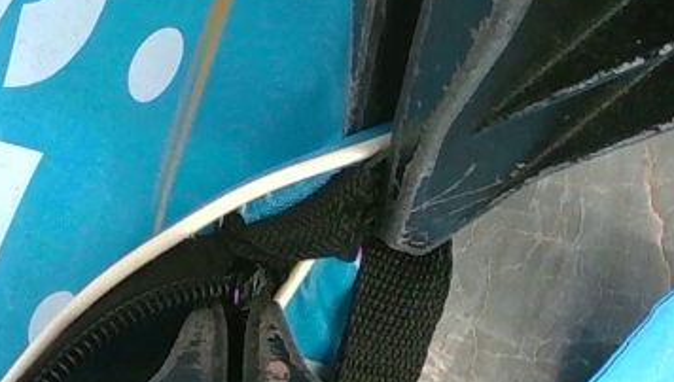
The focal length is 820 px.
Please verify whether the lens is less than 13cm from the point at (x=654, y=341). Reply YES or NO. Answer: NO
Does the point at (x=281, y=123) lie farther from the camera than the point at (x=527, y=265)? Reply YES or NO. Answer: NO
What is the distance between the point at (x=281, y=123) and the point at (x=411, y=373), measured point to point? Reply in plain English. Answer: Around 6.1cm, point to point.
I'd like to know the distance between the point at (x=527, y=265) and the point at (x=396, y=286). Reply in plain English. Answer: Around 16.7cm, point to point.
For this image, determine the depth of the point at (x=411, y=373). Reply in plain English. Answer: The point at (x=411, y=373) sits about 16.3cm away.
